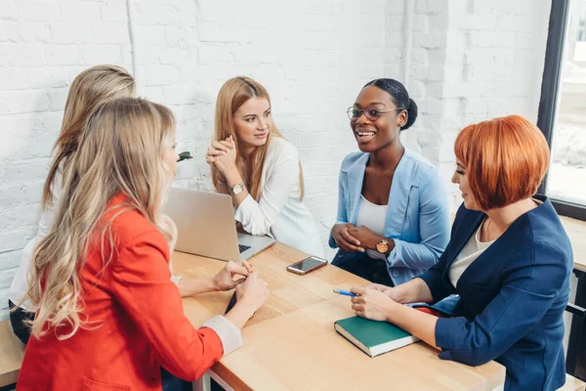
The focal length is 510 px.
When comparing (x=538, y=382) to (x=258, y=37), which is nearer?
(x=538, y=382)

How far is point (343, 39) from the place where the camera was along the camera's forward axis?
251 cm

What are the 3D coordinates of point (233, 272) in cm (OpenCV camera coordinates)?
(-16, 21, 139)

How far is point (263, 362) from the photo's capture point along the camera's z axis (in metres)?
1.07

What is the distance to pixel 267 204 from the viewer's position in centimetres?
197

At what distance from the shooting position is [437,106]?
2.46 meters

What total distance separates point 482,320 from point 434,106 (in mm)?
1595

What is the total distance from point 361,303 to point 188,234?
705 millimetres

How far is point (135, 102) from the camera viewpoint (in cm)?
108

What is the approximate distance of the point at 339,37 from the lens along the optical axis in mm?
2498

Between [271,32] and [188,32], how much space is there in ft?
1.33

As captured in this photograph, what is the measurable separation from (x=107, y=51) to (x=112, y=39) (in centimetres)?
5

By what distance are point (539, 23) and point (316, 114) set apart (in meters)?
1.16

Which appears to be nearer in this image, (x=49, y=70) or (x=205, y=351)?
(x=205, y=351)

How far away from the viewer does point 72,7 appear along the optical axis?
1.77m

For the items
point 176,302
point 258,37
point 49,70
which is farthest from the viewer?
point 258,37

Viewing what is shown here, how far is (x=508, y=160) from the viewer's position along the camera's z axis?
3.61 ft

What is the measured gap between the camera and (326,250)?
9.14 ft

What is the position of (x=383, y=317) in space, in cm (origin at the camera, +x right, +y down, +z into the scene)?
(21, 28, 118)

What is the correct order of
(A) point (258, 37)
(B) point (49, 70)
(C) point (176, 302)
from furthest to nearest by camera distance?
(A) point (258, 37), (B) point (49, 70), (C) point (176, 302)

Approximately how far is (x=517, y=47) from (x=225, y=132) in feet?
4.92

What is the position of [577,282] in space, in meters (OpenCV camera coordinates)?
(1.15, 0.35, 2.06)
